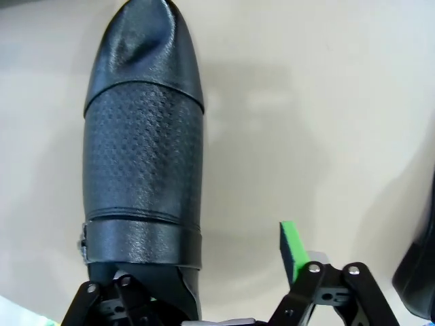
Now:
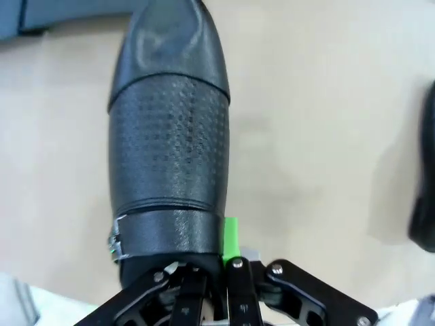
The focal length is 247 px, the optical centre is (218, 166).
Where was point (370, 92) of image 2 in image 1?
[385, 99]
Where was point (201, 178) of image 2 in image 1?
moved
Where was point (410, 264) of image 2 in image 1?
hidden
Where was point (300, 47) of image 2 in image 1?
[281, 12]
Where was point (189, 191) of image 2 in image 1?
moved
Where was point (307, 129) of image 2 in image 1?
[274, 148]
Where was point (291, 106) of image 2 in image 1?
[253, 110]
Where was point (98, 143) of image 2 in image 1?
[0, 147]
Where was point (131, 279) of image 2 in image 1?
on the gripper
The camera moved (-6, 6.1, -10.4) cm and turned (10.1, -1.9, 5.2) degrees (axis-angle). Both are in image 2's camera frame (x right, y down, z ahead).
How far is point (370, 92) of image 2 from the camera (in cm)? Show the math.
Match in image 1: (385, 99)
Lens distortion: too large to triangulate
Estimated depth ≈ 28.8 cm
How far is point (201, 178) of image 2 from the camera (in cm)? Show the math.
Match in image 1: it moved, so can't triangulate
Estimated depth ≈ 12.0 cm
